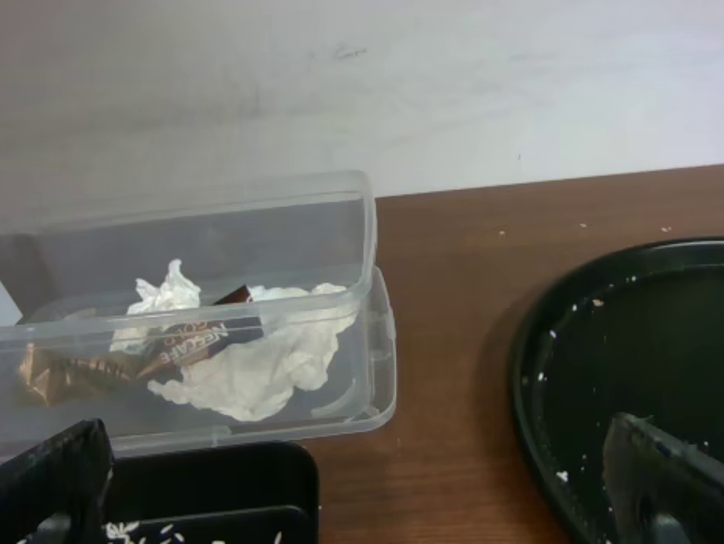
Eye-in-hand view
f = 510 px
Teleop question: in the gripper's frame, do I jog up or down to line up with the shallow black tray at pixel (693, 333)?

down

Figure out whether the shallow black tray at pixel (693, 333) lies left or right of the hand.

right

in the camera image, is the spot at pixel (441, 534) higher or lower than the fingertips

lower

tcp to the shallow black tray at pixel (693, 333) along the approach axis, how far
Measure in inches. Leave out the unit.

8.7

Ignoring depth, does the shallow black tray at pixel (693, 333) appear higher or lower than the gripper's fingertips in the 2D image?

higher

